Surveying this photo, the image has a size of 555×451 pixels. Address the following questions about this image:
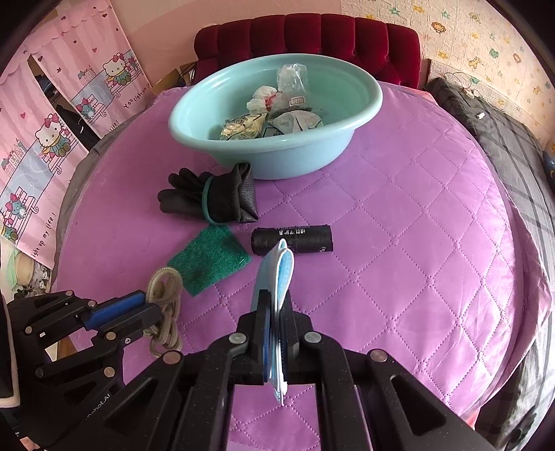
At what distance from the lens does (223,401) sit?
4.9cm

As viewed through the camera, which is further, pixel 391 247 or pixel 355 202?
pixel 355 202

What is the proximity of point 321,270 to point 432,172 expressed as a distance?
0.692ft

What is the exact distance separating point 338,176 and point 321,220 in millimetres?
68

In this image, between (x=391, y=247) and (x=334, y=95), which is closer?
(x=391, y=247)

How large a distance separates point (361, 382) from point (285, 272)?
0.069m

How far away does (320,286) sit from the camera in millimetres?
197

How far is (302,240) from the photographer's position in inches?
7.75

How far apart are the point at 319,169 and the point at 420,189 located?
0.443 feet

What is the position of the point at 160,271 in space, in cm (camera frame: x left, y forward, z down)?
(8.8, 14.7, 2.4)

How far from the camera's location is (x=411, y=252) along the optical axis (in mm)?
189

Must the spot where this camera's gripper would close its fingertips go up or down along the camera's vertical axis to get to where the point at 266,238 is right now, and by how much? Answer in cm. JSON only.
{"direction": "up", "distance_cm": 3.8}

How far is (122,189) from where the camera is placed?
311 mm

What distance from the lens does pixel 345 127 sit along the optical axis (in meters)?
0.155

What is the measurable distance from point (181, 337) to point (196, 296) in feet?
0.163

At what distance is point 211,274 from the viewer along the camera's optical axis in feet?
0.699

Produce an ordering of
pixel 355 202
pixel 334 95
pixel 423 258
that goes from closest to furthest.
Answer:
1. pixel 423 258
2. pixel 355 202
3. pixel 334 95

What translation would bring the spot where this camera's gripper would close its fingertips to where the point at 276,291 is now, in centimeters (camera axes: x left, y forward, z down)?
(0.0, -2.0, -1.0)

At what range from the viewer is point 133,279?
0.237 meters

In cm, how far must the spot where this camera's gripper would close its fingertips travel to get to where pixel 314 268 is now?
8.6

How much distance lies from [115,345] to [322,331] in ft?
0.547

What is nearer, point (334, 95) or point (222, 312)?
point (222, 312)

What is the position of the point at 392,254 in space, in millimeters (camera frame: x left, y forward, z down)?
(-120, 193, 14)

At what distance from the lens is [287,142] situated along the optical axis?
15.5 cm

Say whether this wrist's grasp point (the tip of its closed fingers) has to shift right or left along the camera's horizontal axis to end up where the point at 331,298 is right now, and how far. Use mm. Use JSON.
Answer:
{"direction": "right", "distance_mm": 53}

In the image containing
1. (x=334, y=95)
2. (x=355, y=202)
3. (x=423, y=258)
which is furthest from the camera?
(x=334, y=95)

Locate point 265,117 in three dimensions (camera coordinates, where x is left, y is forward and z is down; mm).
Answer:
(13, 292, -191)
